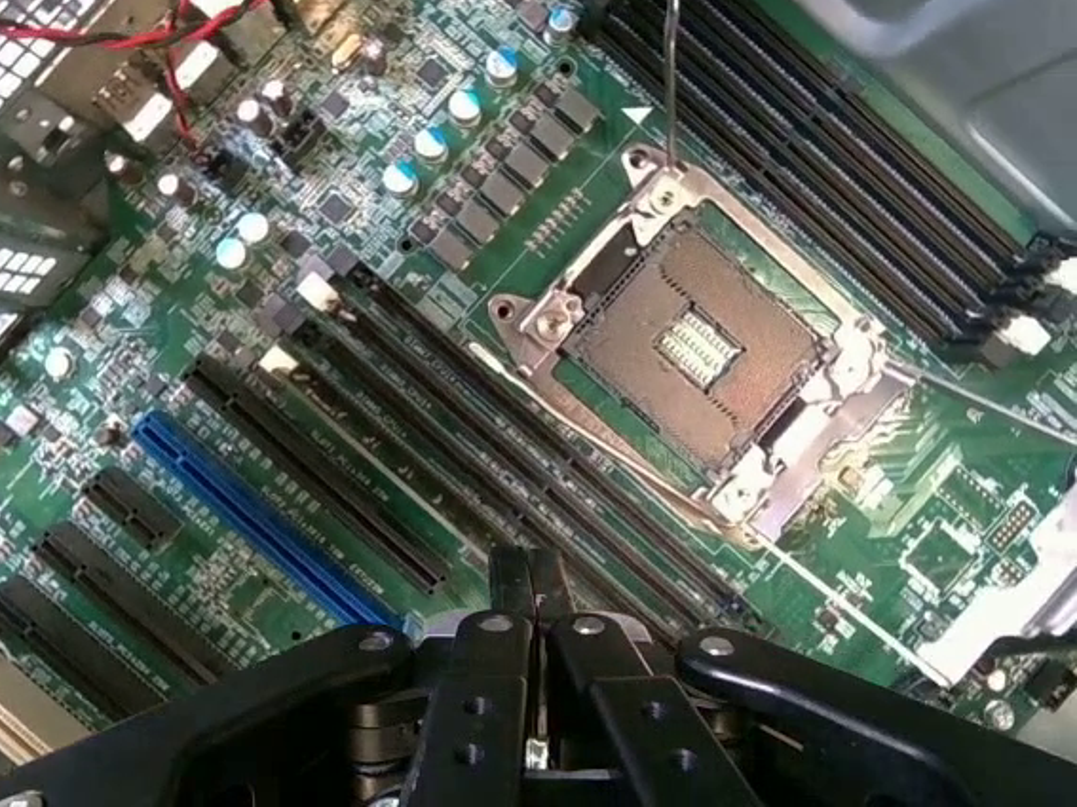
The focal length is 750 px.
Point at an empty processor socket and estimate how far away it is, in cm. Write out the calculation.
Position in the image: (696, 342)
Opposite edges: (623, 276), (773, 421)
Apparent size = √((773 - 623)² + (421 - 276)²) = 209 px
True size ≈ 5.8 cm
Distance = focal length · true size / apparent size = 750 · 5.8 / 209 = 20.8 cm
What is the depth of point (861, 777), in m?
0.086
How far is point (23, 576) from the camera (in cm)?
20.7
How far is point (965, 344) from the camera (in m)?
0.197
